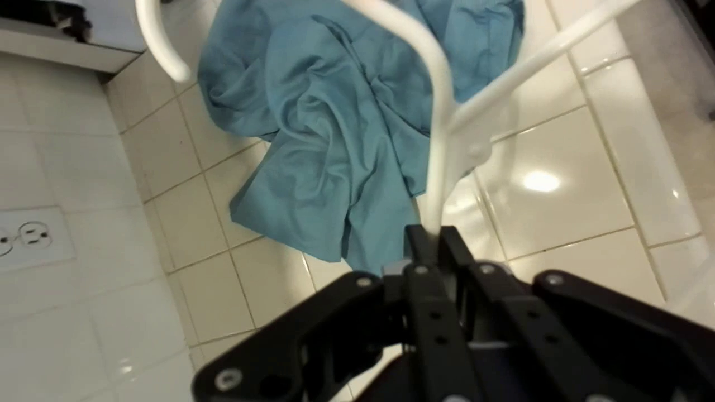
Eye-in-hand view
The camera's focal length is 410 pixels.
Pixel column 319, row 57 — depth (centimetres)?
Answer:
Roughly 40.3 cm.
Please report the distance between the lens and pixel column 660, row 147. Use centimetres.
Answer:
Roughly 33.7 cm.
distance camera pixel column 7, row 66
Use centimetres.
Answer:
Roughly 51.1 cm.
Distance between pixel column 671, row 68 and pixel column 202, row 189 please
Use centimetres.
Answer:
Roughly 121.1 cm.
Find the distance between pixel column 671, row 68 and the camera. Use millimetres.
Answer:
Roughly 1083 mm.
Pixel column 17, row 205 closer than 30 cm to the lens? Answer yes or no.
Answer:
No.
